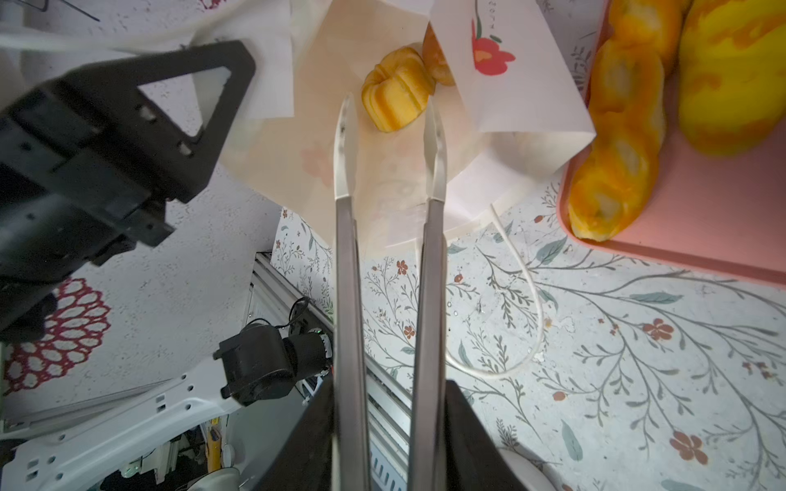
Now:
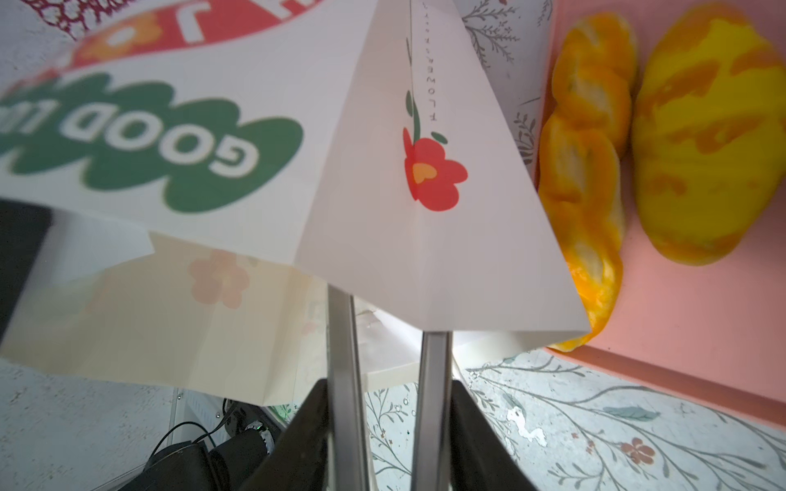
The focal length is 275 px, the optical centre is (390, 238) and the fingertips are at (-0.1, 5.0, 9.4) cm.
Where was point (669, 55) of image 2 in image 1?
out of view
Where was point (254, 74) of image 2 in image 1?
out of view
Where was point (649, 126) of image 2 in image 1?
[694, 34]
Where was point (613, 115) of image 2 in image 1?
[662, 32]
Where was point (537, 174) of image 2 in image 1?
[588, 94]
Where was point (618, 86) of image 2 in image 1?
[670, 7]
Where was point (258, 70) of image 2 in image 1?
out of view
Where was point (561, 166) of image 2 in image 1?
[610, 81]
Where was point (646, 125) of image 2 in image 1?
[691, 34]
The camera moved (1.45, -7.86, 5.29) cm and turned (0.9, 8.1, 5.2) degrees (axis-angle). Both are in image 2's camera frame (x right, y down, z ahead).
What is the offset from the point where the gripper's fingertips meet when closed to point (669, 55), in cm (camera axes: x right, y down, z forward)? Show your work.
Match in image 1: out of view, so can't triangulate
Depth ~ 14.6 cm
Right of the camera ~ 14.9 cm
Down from the camera ~ -9.2 cm
Offset = (right, down, depth) - fingertips = (14.9, -9.2, 14.6) - (-0.1, 5.0, 9.4) = (15.0, -14.2, 5.2) cm
Between the fingers? no
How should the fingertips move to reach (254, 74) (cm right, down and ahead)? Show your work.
Match in image 1: out of view, so can't triangulate
Depth ~ 7.6 cm
Right of the camera ~ -3.8 cm
Down from the camera ~ -4.3 cm
Offset = (right, down, depth) - fingertips = (-3.8, -4.3, 7.6) - (-0.1, 5.0, 9.4) = (-3.7, -9.3, -1.8) cm
Between the fingers? no
